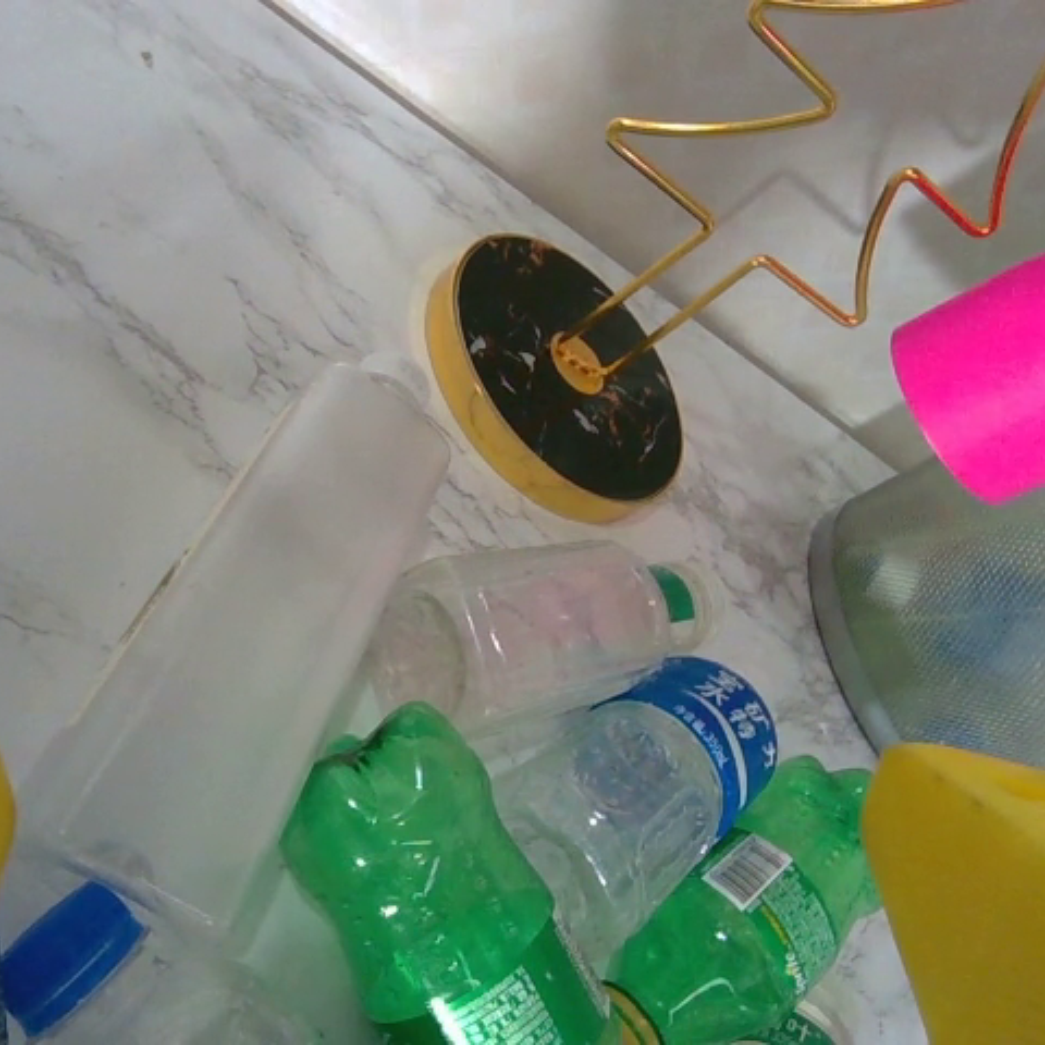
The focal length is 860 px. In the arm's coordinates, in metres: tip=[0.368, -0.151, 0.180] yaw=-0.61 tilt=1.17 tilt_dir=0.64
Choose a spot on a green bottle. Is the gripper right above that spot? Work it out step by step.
Green bottle: at (752, 926)
Where the gripper would land: (74, 901)
Offset right in the picture ≈ 0.216 m
Offset up in the picture ≈ 0.009 m, after correcting for the viewing angle (in raw pixels, the point is below the landing spot)
Picture right, in the arm's axes = (cos(yaw), sin(yaw)) = (cos(-0.61), sin(-0.61)) = (0.820, -0.573)
Picture up, in the arm's axes = (-sin(yaw), cos(yaw)) = (0.573, 0.820)
Move = offset right × picture right + offset up × picture up = 0.216 × (0.820, -0.573) + 0.009 × (0.573, 0.820) = (0.182, -0.116) m
Goal = tip + move = (0.368, -0.151) + (0.182, -0.116) = (0.550, -0.267) m
Distance to move = √(0.182² + (-0.116)²) = 0.216 m
Lined up (within 0.02 m)? 0.216 ≥ 0.02, so no
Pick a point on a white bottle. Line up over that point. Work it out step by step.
White bottle: at (525, 632)
Where the gripper would land: (74, 901)
Offset right in the picture ≈ 0.116 m
Offset up in the picture ≈ 0.089 m
Picture right, in the arm's axes = (cos(yaw), sin(yaw)) = (cos(-0.61), sin(-0.61)) = (0.820, -0.573)
Picture up, in the arm's axes = (-sin(yaw), cos(yaw)) = (0.573, 0.820)
Move = offset right × picture right + offset up × picture up = 0.116 × (0.820, -0.573) + 0.089 × (0.573, 0.820) = (0.146, 0.007) m
Goal = tip + move = (0.368, -0.151) + (0.146, 0.007) = (0.514, -0.144) m
Distance to move = √(0.146² + 0.007²) = 0.146 m
Lined up before moving (within 0.02 m)? 0.146 ≥ 0.02, so no
